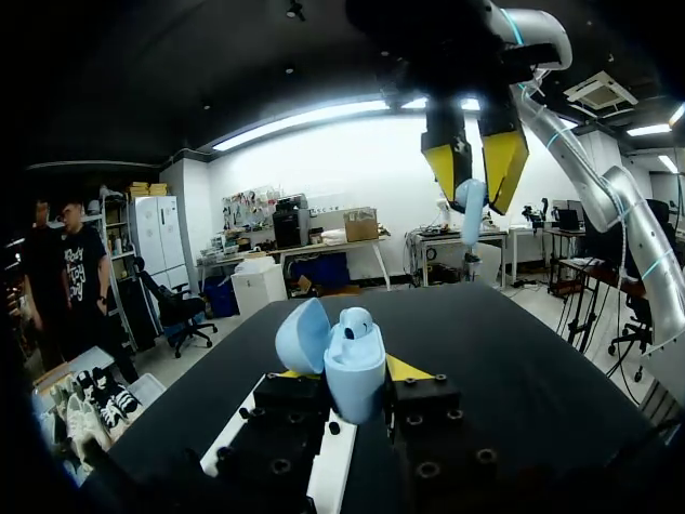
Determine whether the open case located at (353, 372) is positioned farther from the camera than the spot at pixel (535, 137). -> No
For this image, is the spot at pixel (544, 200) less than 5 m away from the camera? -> Yes
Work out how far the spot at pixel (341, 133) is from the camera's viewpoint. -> Approximately 2.96 m
